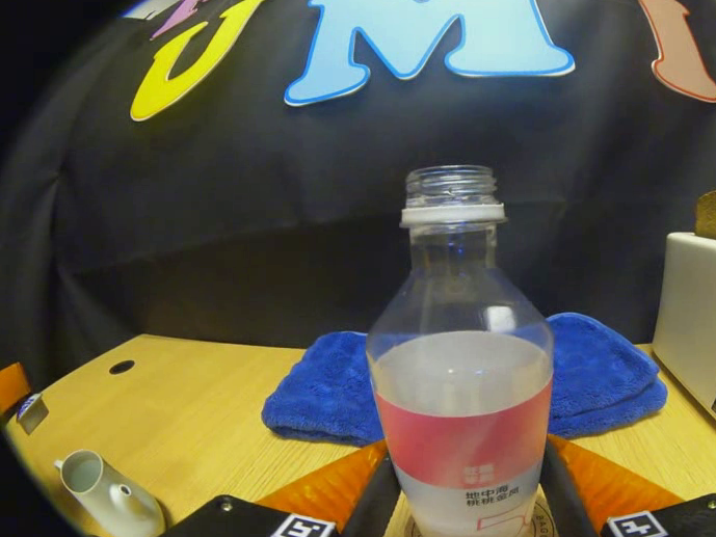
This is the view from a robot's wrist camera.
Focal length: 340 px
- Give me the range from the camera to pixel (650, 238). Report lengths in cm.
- 25.8 centimeters.
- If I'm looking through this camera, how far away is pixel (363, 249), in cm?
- 36.9 centimeters.
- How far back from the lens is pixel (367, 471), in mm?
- 108 millimeters.
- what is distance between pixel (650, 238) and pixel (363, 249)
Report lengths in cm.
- 32.7 centimeters.
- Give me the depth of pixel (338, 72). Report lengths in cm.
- 34.1 centimeters.
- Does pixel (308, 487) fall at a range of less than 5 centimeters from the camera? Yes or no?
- No.
